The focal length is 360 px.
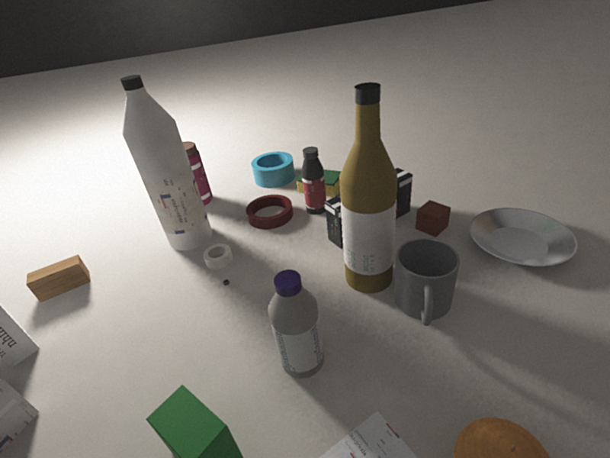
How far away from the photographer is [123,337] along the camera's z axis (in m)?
0.538

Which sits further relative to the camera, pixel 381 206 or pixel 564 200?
pixel 564 200

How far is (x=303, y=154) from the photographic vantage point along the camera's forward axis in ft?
2.222

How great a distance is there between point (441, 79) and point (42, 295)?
1442 mm

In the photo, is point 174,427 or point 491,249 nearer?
point 174,427

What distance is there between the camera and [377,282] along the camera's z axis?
0.541m

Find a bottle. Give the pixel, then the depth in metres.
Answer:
(164, 167), 0.594 metres

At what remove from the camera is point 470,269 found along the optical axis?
1.875ft

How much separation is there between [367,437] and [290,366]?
4.61 inches

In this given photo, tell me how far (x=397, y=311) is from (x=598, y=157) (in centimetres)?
65.7

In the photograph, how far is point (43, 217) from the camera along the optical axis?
0.866 metres

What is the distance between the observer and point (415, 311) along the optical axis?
497mm

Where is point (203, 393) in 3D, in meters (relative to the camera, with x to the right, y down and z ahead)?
(-0.128, 0.208, 0.451)

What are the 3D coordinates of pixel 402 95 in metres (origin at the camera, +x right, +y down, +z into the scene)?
(0.353, -0.484, 1.294)

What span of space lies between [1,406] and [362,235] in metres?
0.480

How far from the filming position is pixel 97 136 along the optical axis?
131.2 cm

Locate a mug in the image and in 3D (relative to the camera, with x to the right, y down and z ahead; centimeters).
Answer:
(416, 286), at (14.7, 7.6, 47.0)

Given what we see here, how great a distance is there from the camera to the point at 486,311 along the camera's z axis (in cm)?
50.4

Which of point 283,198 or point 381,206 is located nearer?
point 381,206
